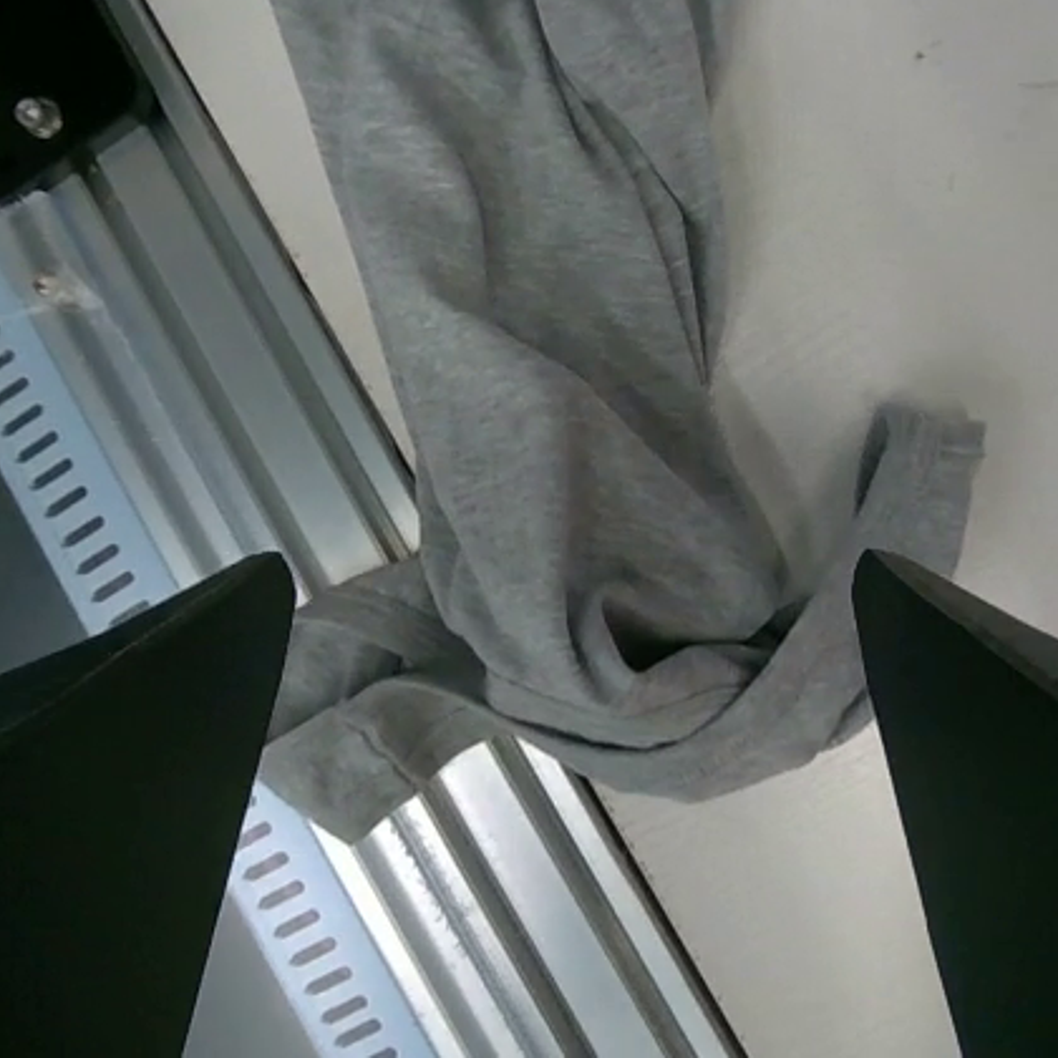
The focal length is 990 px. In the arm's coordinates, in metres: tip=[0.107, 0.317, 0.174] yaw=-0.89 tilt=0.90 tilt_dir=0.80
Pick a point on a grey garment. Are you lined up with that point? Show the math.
Grey garment: pixel (505, 13)
Spot straight below the gripper: (643, 531)
Gap right in the picture ≈ -0.043 m
Gap up in the picture ≈ 0.155 m
Picture right, in the arm's axes = (cos(yaw), sin(yaw)) = (cos(-0.89), sin(-0.89)) = (0.629, -0.777)
Picture up, in the arm's axes = (-sin(yaw), cos(yaw)) = (0.777, 0.629)
Move = gap right × picture right + gap up × picture up = -0.043 × (0.629, -0.777) + 0.155 × (0.777, 0.629) = (0.093, 0.131) m
New position = tip + move = (0.107, 0.317) + (0.093, 0.131) = (0.200, 0.448) m
Length of the move = √(0.093² + 0.131²) = 0.161 m
Lined up (within 0.02 m)? 0.161 ≥ 0.02, so no
